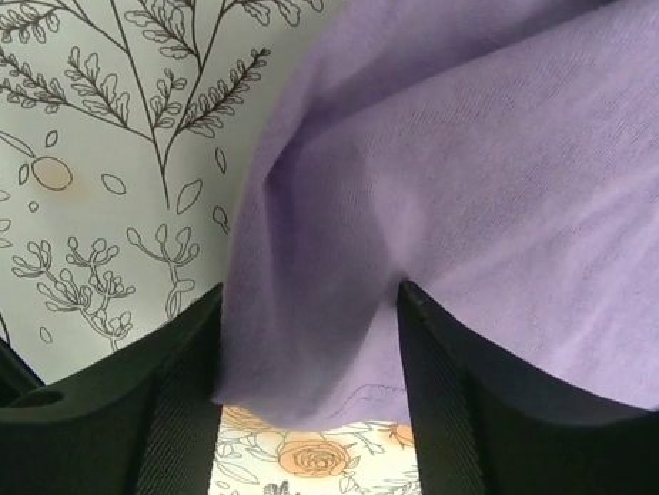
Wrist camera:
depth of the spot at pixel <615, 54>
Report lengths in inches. 3.7 inches.
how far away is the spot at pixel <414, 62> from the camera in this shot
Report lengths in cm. 10.5 centimeters.
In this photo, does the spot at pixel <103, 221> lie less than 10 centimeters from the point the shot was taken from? No.
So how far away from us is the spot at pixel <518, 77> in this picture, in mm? 98 millimeters.
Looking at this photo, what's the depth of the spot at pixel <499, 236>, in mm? 132 millimeters.
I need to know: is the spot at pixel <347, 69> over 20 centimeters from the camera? No.
